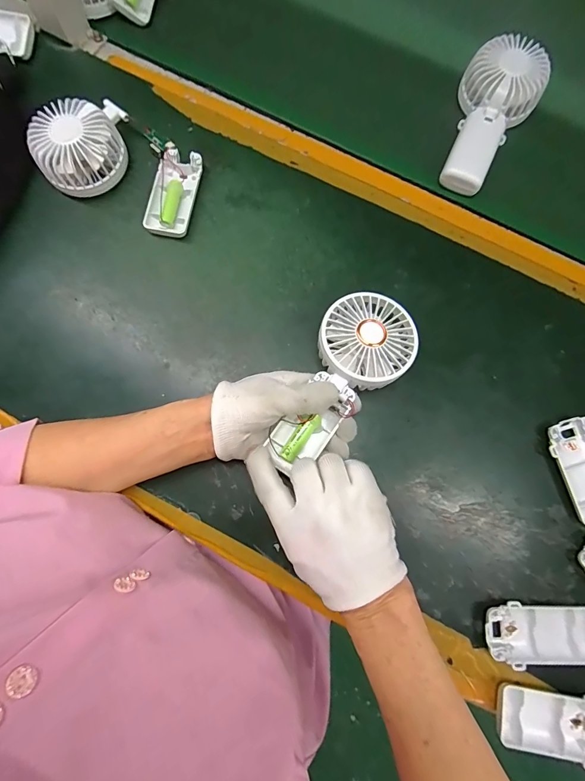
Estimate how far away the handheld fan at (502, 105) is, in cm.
41.4
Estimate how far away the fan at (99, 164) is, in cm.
39.1
